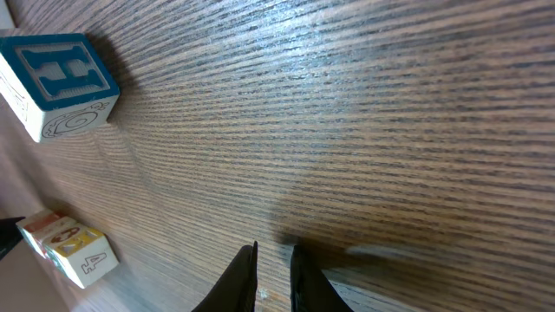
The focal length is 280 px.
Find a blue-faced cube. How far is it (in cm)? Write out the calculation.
Position in the image: (58, 87)
Edges: (56, 35), (62, 135)
Span in pixels = √((62 - 56)² + (135 - 35)²) = 100 px
Actual span ≈ 4.0 cm
Depth = focal length × actual span / span in pixels = 280 × 4.0 / 100 = 11.2 cm
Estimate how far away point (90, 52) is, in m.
0.114
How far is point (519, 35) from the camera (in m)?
0.044
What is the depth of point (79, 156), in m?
0.177
